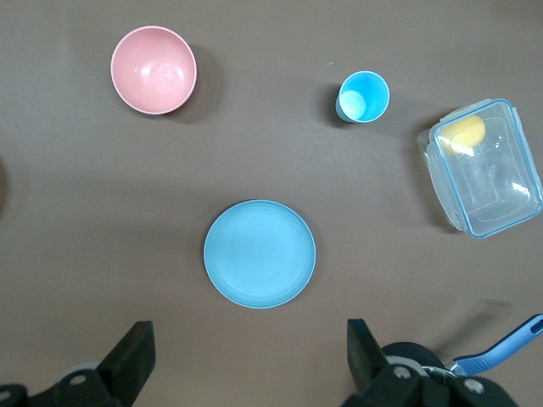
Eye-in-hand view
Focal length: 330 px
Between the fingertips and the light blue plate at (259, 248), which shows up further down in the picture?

the fingertips

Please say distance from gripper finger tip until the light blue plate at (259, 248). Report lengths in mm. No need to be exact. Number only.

442

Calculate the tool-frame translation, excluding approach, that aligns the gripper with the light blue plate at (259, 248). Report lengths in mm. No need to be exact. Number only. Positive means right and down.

[-12, 71]

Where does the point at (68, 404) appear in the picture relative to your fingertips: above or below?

below

